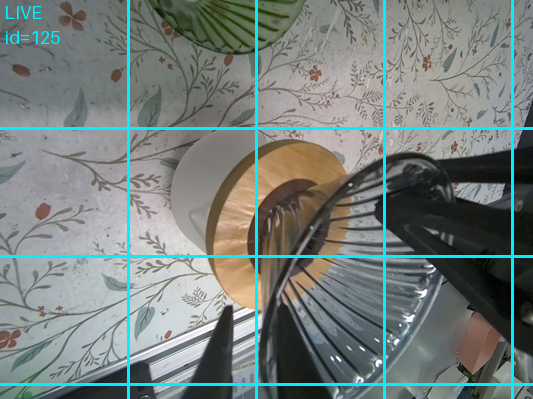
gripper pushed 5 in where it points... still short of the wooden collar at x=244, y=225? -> No
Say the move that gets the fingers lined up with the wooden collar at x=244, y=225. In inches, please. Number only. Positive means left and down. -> 0.1, -0.3
